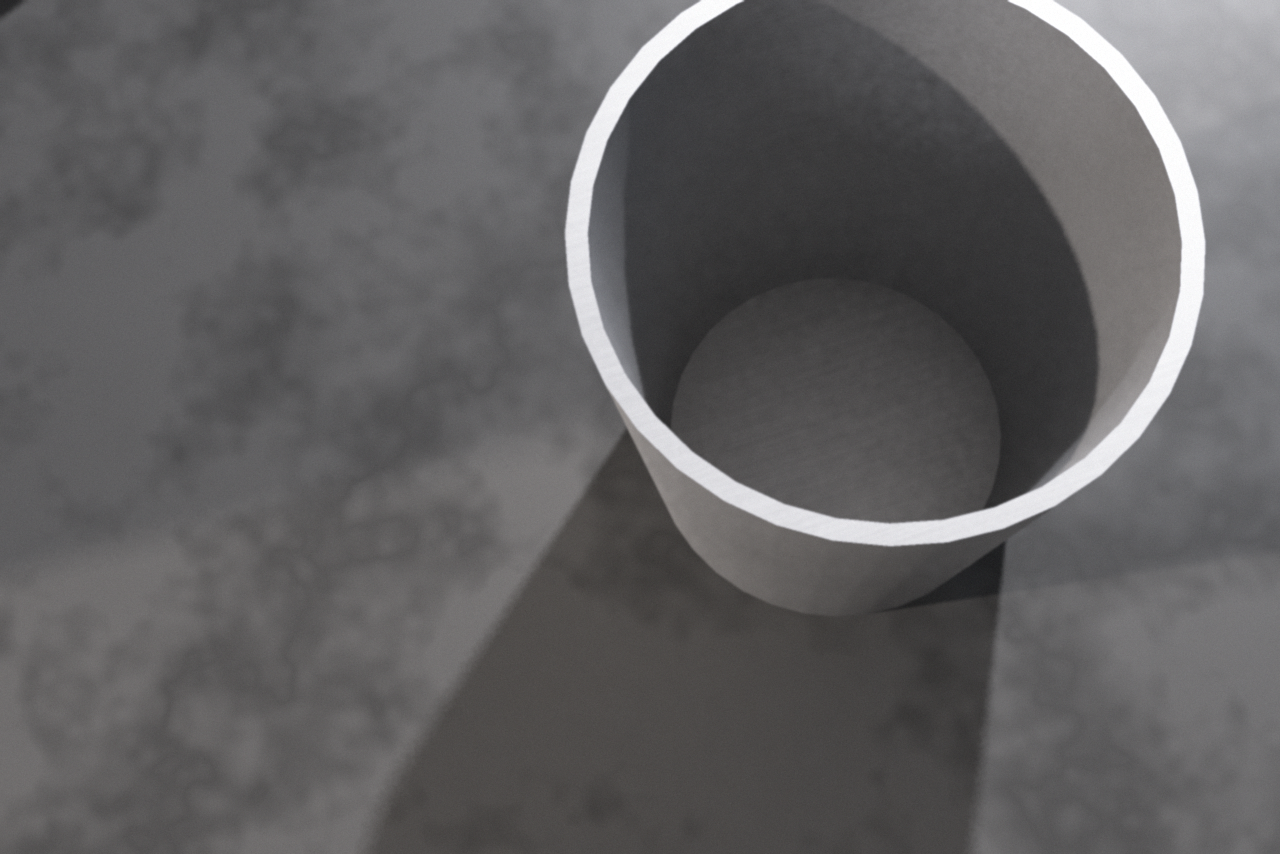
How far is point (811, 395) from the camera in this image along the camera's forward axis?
0.446 meters

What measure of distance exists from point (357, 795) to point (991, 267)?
0.431 feet

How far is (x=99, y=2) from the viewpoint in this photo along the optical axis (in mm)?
471

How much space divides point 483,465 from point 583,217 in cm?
9.1

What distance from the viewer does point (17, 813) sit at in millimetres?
427

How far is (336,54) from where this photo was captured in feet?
1.538

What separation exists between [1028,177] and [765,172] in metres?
0.041

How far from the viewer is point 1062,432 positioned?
40.3 cm

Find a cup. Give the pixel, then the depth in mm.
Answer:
[879, 280], 450 mm

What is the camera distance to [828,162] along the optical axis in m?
0.419

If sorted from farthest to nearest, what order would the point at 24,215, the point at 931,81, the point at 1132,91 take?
the point at 24,215, the point at 931,81, the point at 1132,91

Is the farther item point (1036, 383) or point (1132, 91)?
point (1036, 383)

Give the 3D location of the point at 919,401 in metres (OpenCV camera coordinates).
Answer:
(0.046, -0.004, 0.445)

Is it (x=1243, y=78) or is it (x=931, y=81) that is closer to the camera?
(x=931, y=81)

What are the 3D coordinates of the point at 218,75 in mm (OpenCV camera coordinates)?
(-73, -61, 467)

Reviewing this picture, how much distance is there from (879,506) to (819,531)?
0.091m

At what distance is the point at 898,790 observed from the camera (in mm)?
429

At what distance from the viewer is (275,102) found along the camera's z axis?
46.6 cm
